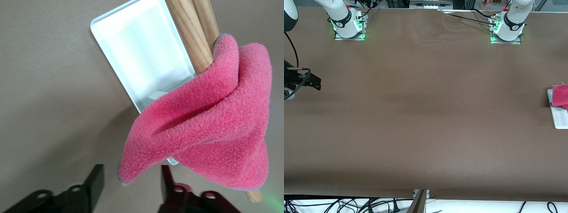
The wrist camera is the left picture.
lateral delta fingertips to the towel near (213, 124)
Maybe 6 cm right.
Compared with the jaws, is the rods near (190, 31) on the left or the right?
For the rods near (190, 31), it's right.
